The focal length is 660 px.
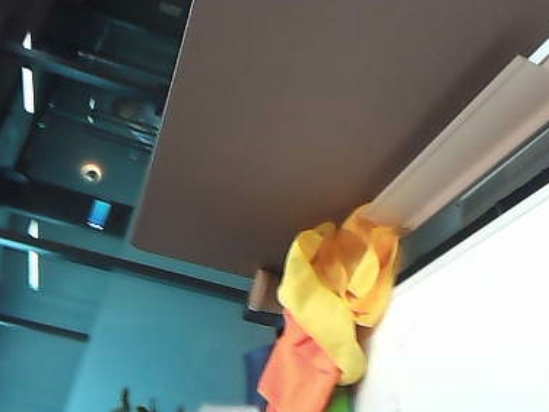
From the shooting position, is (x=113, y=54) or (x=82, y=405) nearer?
(x=82, y=405)

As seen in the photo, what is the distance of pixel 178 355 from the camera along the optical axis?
3.326 meters

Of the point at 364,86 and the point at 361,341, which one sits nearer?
the point at 364,86

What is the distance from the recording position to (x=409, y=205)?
839 mm

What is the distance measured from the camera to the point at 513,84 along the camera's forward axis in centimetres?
60.8

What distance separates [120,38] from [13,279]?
2.025 metres

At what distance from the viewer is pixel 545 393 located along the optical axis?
1.665 ft

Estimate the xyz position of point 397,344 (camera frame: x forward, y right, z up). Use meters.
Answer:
(0.796, 0.147, -0.165)

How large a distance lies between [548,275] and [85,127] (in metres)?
4.948

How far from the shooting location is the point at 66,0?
518.8 cm

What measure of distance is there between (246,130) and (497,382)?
1.362ft

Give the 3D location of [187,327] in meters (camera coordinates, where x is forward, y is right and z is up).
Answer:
(3.387, -0.435, -0.612)

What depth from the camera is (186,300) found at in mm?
3441

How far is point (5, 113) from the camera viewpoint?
204.42 inches

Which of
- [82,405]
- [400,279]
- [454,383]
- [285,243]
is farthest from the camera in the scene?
[82,405]

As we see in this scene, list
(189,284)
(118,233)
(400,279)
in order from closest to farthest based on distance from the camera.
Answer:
(400,279), (189,284), (118,233)

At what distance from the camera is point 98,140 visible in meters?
5.139

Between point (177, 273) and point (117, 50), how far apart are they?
231.4 centimetres

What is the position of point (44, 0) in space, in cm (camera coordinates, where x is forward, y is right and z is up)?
(516.7, -177.6, 158.9)

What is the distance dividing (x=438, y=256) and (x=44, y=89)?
16.368 ft

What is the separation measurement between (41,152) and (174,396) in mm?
2556

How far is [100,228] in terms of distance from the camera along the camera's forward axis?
486.0cm

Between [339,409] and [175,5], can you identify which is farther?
[175,5]
